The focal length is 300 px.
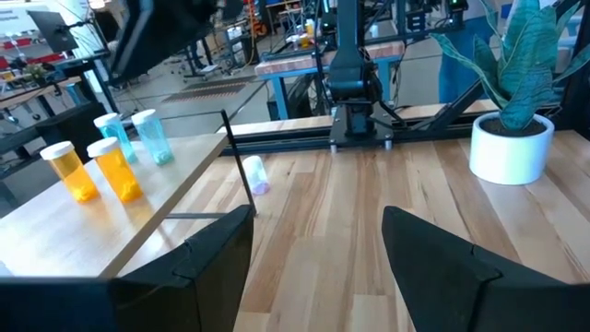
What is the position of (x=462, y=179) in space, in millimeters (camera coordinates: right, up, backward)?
(258, -17, -464)

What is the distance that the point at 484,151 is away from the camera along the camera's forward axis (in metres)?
0.434

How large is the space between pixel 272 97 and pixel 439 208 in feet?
5.510

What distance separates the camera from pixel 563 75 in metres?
0.352

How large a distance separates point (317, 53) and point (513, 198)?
135.5 cm

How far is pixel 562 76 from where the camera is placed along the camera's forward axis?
0.353 metres

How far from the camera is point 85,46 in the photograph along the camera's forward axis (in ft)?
12.555

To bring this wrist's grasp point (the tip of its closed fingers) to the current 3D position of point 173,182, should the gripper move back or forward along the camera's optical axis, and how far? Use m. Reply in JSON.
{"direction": "forward", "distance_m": 0.214}

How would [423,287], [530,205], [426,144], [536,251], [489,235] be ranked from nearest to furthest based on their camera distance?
1. [423,287]
2. [536,251]
3. [489,235]
4. [530,205]
5. [426,144]

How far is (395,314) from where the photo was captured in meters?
0.300

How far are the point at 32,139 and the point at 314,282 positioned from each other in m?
3.991

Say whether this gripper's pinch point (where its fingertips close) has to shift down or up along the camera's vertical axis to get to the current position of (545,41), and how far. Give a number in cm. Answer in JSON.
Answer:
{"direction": "up", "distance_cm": 15.6}

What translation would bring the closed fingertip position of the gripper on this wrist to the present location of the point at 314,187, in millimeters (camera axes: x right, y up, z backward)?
(21, -15, -417)

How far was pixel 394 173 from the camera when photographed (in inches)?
20.32

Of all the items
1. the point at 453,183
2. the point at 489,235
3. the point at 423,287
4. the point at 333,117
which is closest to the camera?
the point at 423,287

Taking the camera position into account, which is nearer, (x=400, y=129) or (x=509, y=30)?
(x=509, y=30)

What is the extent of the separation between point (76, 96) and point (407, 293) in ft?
14.528

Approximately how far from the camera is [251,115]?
328.7 cm

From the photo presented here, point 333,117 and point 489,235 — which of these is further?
point 333,117

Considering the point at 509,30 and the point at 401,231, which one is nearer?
the point at 401,231

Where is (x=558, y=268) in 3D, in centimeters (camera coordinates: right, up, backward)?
(27.2, -10.4, -30.7)

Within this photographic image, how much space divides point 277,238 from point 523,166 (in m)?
0.358

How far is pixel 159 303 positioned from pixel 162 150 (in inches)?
13.94

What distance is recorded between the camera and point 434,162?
520mm

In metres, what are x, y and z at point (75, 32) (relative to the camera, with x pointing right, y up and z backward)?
(-2.789, 1.706, -3.712)

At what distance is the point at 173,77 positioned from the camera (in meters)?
5.220

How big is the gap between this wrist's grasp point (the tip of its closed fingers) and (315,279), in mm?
271
